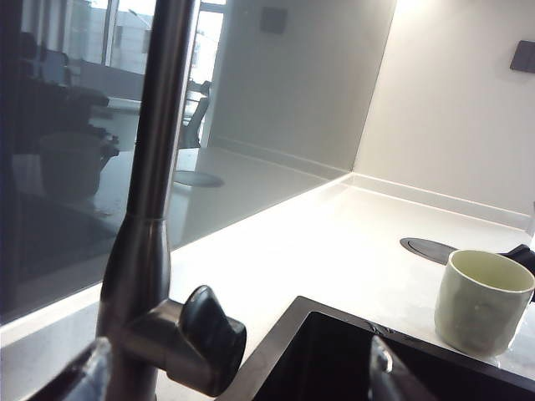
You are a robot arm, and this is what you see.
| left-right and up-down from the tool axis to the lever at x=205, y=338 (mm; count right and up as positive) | [-23, -60] |
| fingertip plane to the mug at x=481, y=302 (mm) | 244 |
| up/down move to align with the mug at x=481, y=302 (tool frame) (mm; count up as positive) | -215 |
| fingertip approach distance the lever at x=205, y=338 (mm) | 57 |
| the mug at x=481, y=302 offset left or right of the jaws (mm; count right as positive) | +229 |
